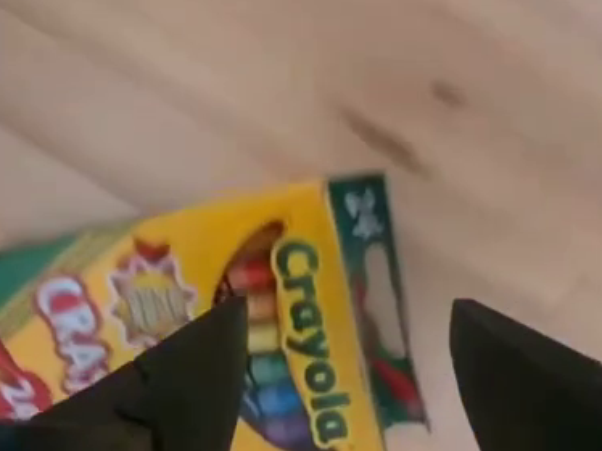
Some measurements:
alignment move for the yellow-and-green crayon box at <301, 347>, in cm?
1.2 cm to the left, 1.7 cm down.
i need the depth for the yellow-and-green crayon box at <301, 347>
A) 19.4 cm
B) 12.8 cm
B
